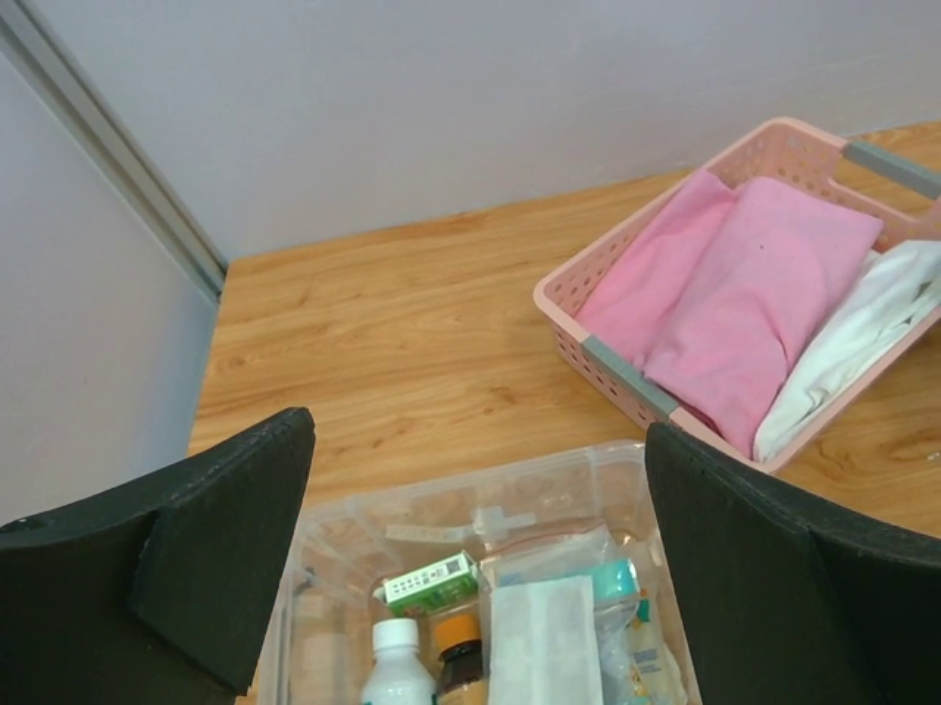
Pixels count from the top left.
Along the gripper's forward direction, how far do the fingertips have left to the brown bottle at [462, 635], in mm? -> ~12 mm
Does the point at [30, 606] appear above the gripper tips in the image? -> no
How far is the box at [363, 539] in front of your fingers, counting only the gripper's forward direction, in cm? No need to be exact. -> ~6 cm
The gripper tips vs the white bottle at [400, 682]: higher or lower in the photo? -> higher
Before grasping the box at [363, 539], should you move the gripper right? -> no
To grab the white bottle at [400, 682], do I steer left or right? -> left
